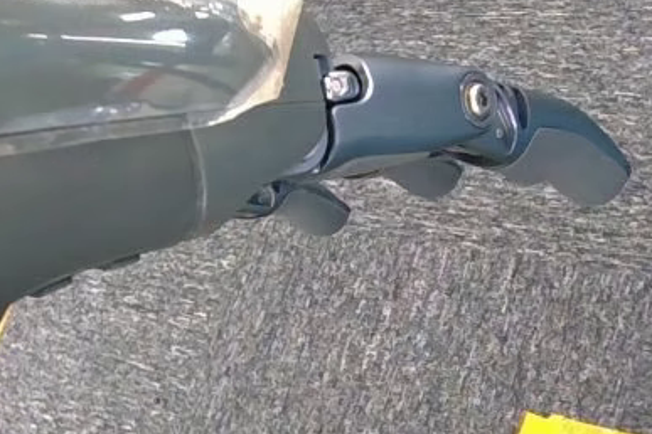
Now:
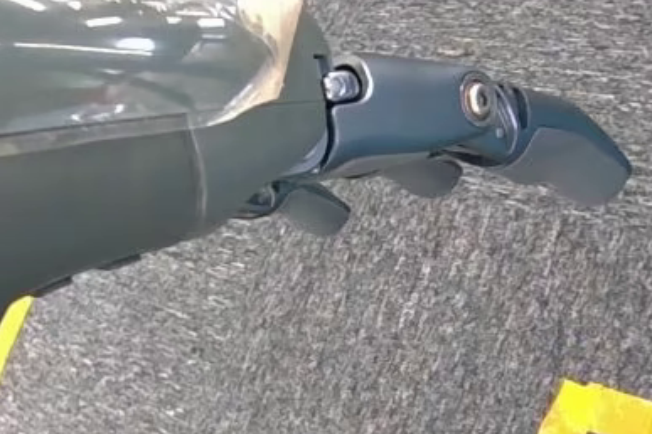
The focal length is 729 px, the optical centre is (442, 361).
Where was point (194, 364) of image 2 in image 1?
[158, 414]
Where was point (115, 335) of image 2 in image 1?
[76, 389]
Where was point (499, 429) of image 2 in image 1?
out of view
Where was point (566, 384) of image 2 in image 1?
[529, 417]
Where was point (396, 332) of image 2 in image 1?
[360, 373]
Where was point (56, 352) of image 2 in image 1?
[16, 409]
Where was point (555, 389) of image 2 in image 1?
[518, 422]
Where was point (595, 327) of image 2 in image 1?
[554, 360]
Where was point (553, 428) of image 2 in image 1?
out of view
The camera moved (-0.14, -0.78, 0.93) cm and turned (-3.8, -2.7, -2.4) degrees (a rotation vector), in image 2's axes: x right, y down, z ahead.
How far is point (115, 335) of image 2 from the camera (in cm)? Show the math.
In image 1: (76, 389)
Lens distortion: small
Corrected for the turn = (76, 389) rotated by (3.8, 2.7, 2.4) degrees = (118, 326)
Shift in y = 326 - 335 = -9 px, too small to triangulate
Depth by eye ≈ 64.8 cm
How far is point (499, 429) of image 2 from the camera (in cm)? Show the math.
In image 1: out of view, so can't triangulate
Depth by eye ≈ 52.4 cm
